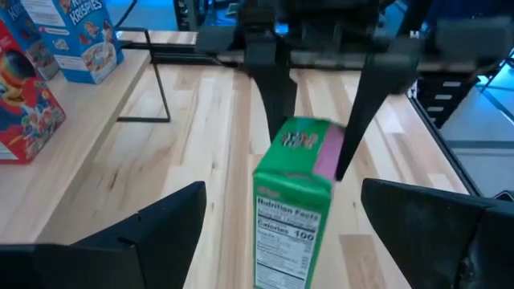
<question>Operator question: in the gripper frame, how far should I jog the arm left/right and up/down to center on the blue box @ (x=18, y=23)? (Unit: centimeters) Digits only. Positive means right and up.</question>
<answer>[-27.0, 8.5]</answer>
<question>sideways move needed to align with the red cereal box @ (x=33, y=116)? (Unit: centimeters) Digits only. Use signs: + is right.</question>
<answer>-22.5</answer>
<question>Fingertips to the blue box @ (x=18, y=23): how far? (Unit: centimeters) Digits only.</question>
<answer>35.2</answer>
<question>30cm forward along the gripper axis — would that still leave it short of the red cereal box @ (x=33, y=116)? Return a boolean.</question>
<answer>False</answer>
